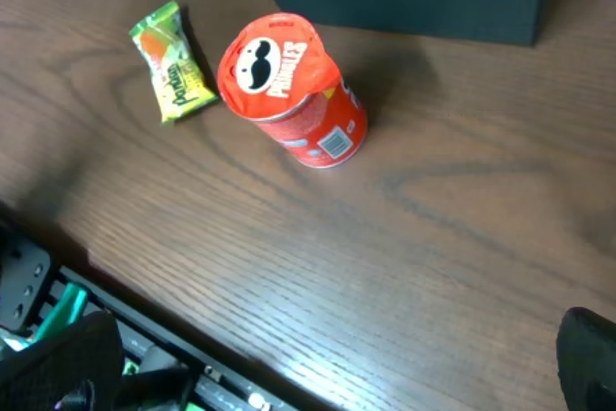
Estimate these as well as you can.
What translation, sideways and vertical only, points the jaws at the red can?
2.8 cm to the left / 0.9 cm up
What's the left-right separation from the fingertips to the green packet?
13.2 cm to the left
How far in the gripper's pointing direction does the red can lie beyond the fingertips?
approximately 18.8 cm
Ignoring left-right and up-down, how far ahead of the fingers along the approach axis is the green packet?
approximately 31.6 cm
